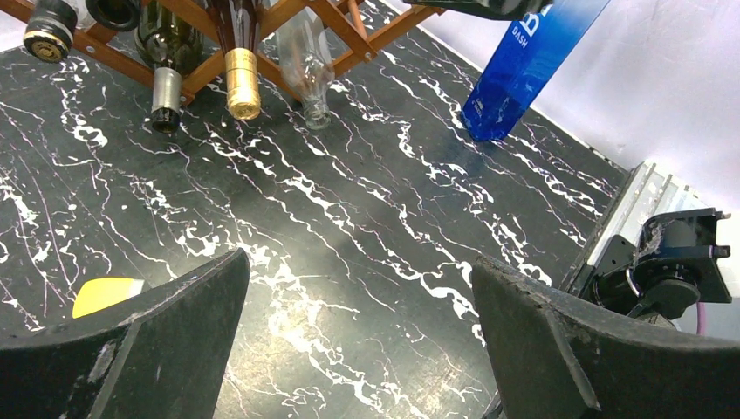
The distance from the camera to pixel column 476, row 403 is 371 mm.
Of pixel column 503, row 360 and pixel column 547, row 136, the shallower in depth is pixel column 503, row 360.
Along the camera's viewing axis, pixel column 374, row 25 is 655 mm out.
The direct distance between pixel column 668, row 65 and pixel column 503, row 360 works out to 610 mm.
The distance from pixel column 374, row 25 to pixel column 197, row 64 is 332 mm.
